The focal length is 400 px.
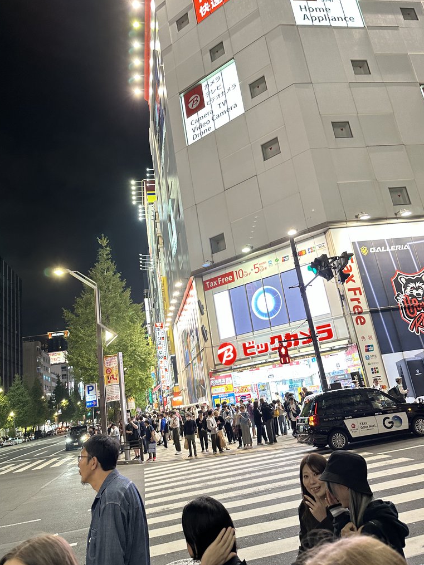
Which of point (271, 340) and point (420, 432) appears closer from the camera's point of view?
point (420, 432)

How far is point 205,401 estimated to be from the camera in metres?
28.7

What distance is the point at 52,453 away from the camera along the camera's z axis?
3402cm

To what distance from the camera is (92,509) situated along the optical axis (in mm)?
3050

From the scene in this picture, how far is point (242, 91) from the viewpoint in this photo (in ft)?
91.7

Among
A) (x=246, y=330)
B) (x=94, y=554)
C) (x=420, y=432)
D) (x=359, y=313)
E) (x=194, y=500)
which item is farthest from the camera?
(x=246, y=330)

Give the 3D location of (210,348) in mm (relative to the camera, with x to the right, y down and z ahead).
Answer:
(-116, 4422, 27037)

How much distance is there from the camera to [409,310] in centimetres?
2266

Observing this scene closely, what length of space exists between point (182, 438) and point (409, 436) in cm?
2096

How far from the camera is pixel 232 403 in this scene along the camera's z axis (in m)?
25.9

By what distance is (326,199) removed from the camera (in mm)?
23452

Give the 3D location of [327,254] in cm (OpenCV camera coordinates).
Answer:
(672, -165, 2328)

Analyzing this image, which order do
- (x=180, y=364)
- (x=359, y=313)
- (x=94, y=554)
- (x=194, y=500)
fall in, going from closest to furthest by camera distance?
(x=194, y=500)
(x=94, y=554)
(x=359, y=313)
(x=180, y=364)

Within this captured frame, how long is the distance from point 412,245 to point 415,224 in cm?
144

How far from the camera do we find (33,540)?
156cm

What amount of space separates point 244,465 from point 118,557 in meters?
11.1

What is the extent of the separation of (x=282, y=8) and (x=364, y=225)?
16.6m

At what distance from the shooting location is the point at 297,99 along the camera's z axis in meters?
25.3

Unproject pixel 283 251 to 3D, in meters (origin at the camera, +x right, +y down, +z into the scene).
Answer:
(4.49, -1.94, 25.26)

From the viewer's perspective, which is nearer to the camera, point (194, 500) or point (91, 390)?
point (194, 500)

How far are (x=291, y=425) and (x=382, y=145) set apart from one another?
18.0 m

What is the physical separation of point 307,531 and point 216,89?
101ft

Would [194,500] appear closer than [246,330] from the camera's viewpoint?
Yes
